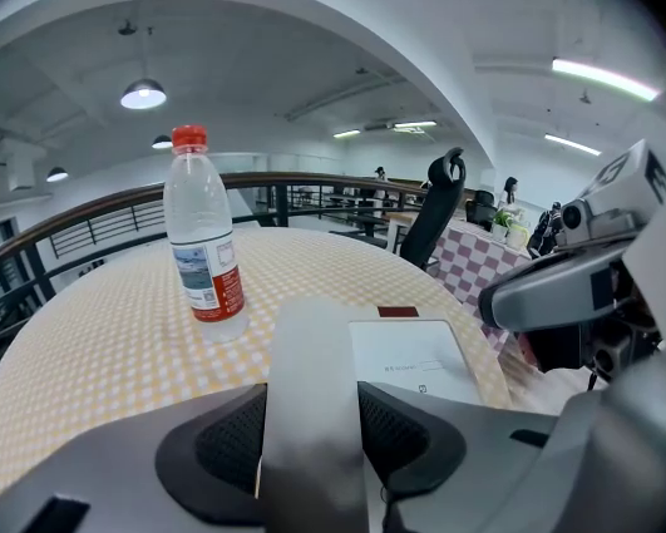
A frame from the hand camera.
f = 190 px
the white handset at (310, 370) observed depth - 0.089 m.
pixel (448, 147) observed depth - 4.697 m.
pixel (228, 178) observed depth - 0.795 m.
pixel (417, 248) observed depth - 0.854 m.
